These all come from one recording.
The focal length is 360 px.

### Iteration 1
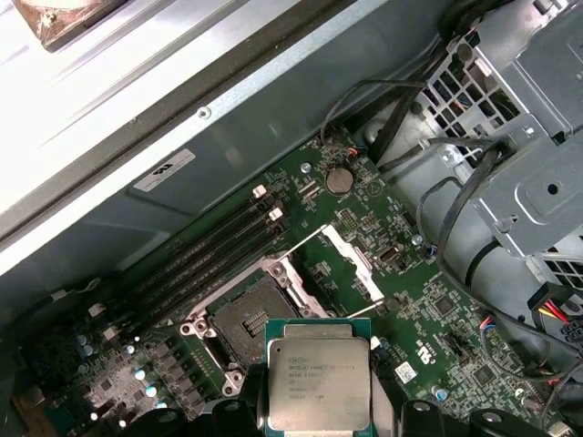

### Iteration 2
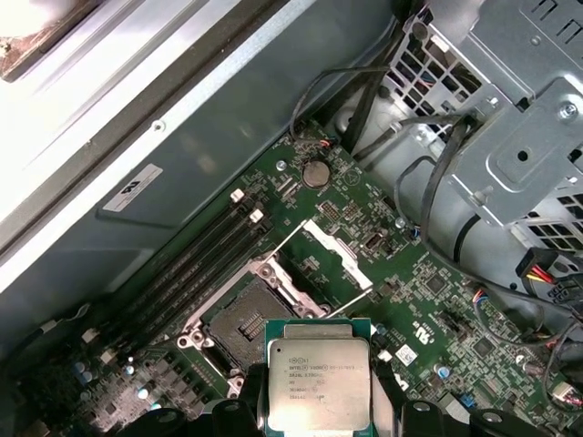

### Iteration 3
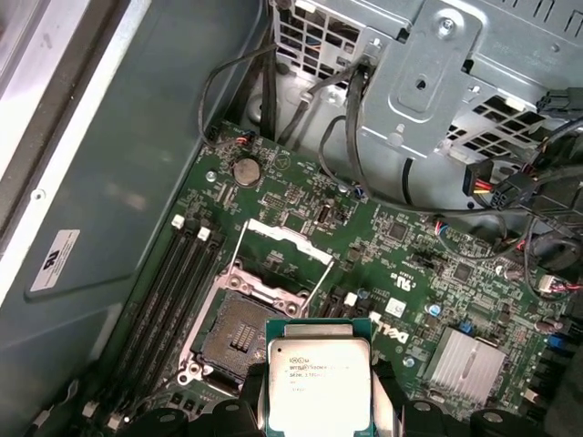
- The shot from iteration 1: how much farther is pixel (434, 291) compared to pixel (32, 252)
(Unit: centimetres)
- The gap is 14.2cm.
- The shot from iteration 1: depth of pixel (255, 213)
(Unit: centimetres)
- I'd say 27.5cm.
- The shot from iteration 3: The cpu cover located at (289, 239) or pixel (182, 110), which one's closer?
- It looks like pixel (182, 110) is nearer.
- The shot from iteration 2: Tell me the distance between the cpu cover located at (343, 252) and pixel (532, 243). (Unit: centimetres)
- They're about 15.6cm apart.
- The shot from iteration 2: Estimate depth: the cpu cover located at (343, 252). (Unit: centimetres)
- Roughly 27.4cm from the viewpoint.
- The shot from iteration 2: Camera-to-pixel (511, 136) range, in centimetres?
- I'd say 19.5cm.
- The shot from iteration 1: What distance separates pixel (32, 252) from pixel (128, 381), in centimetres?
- The distance is about 18.2cm.
